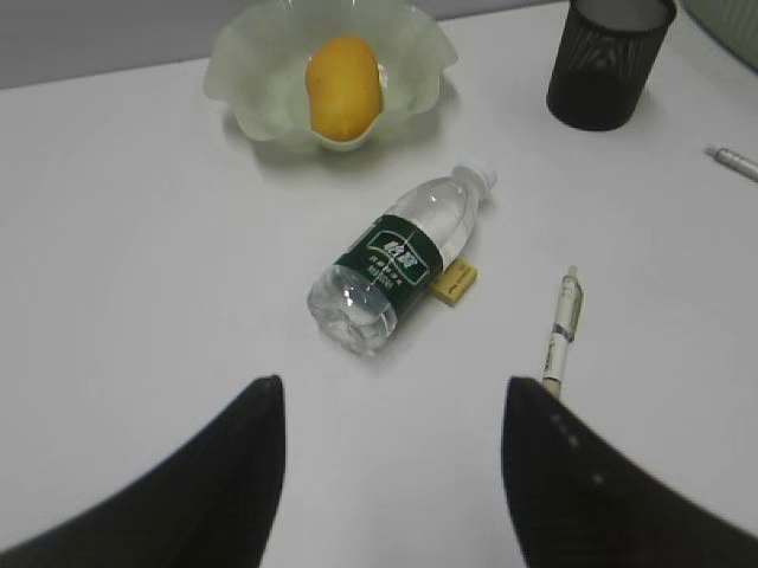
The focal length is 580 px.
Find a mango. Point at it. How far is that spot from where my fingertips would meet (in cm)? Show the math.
Where the fingertips would meet: at (392, 434), depth: about 12.0 cm
Mango: at (344, 83), depth: about 48.0 cm
Ahead = object depth - fingertip depth = 48.0 - 12.0 = 36.0 cm
Right of the fingertips: about -3.2 cm
Down from the fingertips: about -18.3 cm
Straight-line distance = sqrt(ahead^2 + right^2 + down^2) = sqrt(36.0^2 + (-3.2)^2 + (-18.3)^2) = 40.5 cm
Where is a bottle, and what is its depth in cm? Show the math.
Pixel: (374, 283)
Edge pixels: (374, 222), (437, 275)
Size in the image = sqrt((437 - 374)^2 + (275 - 222)^2) = 82 px
Physical size: about 5.5 cm
Depth = focal length * physical size / size in the image = 580 * 5.5 / 82 = 38.9 cm
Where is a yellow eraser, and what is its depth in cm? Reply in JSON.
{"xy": [451, 284], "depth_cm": 40.8}
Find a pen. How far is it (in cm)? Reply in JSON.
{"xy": [570, 298], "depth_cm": 40.2}
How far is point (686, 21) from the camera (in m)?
0.609
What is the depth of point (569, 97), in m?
0.504
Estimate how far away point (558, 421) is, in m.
0.096
